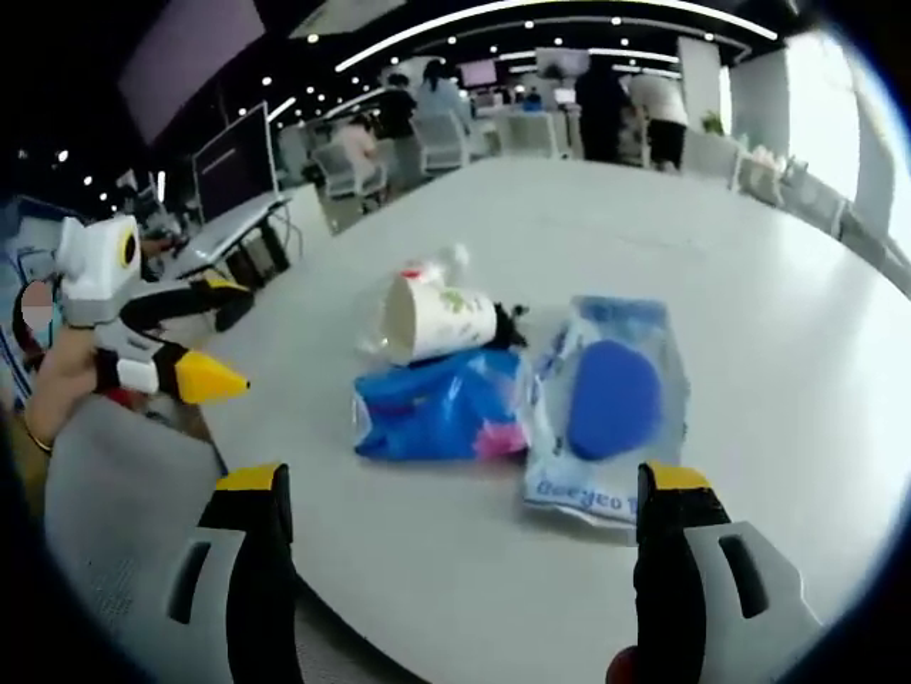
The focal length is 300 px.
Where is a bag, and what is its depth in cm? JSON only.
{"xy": [447, 409], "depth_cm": 20.4}
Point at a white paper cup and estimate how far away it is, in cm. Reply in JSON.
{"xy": [432, 321], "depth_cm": 22.6}
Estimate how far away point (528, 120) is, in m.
1.743
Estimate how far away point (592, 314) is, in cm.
27.1
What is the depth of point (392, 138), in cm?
279.3
